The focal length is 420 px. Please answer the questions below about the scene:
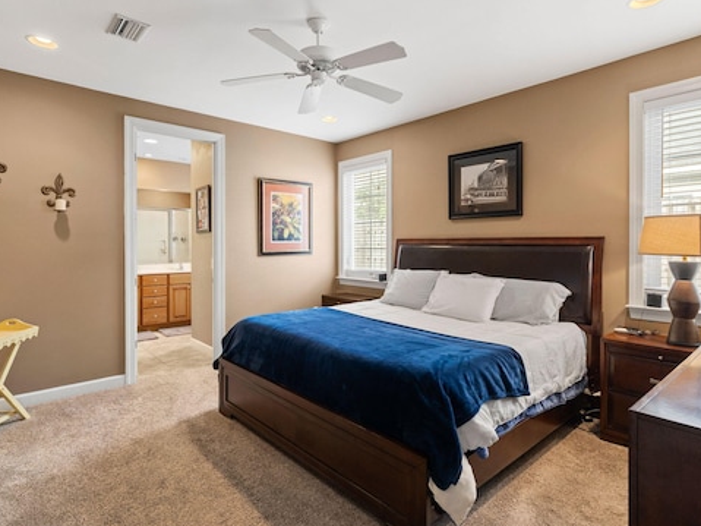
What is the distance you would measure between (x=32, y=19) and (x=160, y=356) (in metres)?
3.59

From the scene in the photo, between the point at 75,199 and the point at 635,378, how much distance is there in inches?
178

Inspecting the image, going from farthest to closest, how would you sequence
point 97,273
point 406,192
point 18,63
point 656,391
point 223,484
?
point 406,192 > point 97,273 > point 18,63 > point 223,484 > point 656,391

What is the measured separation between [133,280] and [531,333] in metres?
3.45

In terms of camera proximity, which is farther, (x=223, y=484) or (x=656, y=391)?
(x=223, y=484)

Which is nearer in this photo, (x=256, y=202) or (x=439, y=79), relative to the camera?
(x=439, y=79)

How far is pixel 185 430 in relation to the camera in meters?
3.00

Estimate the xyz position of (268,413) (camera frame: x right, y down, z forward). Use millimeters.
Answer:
(-539, 986, 2748)

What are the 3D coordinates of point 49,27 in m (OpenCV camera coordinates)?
(-1.93, -1.51, 2.58)

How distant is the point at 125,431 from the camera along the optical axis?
2964 millimetres

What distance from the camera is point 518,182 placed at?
3.76 m

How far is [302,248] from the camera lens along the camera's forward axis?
5.30 m

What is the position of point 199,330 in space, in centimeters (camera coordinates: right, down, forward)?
(-203, 90, 558)

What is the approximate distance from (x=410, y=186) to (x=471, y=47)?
6.41 ft

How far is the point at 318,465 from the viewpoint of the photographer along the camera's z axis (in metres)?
2.37

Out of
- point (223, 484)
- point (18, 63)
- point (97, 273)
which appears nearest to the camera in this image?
point (223, 484)

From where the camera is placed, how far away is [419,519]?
181 centimetres

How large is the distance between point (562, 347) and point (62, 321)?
396cm

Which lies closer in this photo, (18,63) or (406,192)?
(18,63)

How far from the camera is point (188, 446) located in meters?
2.75

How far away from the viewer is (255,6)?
2.36 metres

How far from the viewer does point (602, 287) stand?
3.27 metres

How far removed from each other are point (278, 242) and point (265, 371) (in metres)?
2.49
